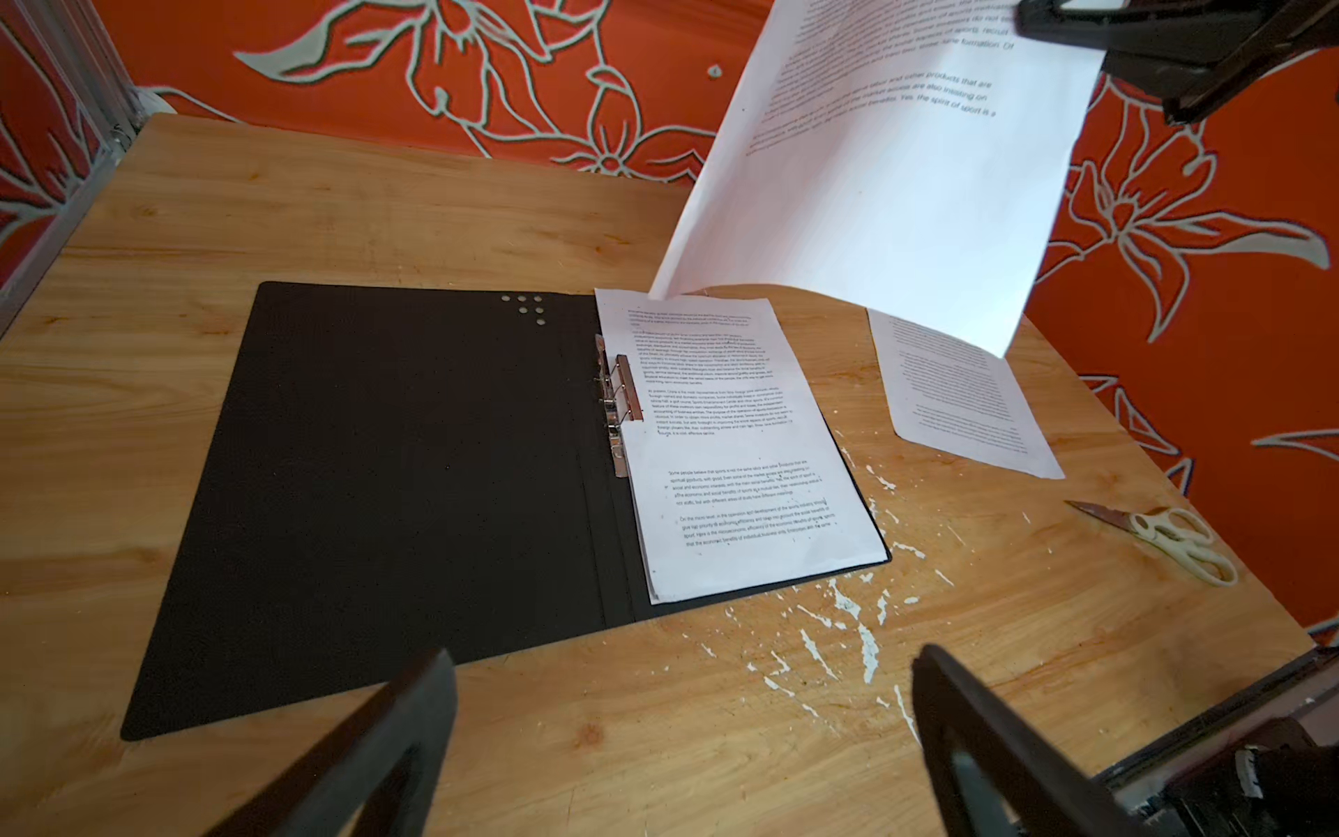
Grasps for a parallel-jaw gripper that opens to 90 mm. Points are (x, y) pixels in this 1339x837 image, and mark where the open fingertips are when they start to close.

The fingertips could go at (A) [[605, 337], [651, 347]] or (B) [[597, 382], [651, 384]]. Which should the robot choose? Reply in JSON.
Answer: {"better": "B", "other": "misses"}

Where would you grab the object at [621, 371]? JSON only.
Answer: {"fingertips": [[593, 388], [658, 394]]}

